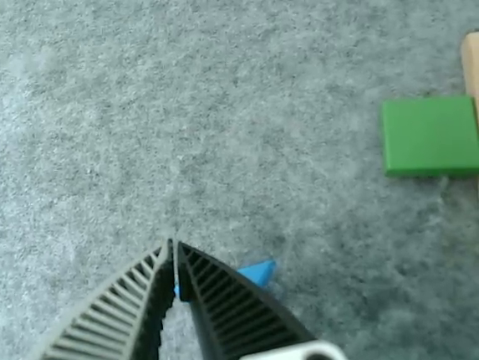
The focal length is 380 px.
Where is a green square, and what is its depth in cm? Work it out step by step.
Position in the image: (431, 136)
Endpoints: (428, 98), (432, 175)
Size in the image = √((432 − 428)² + (175 − 98)²) = 77 px
Actual size ≈ 3.5 cm
Depth = focal length × actual size ÷ size in the image = 380 × 3.5 ÷ 77 = 17.3 cm
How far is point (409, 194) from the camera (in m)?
0.17
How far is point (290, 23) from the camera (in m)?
0.21
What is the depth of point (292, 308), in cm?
16.2
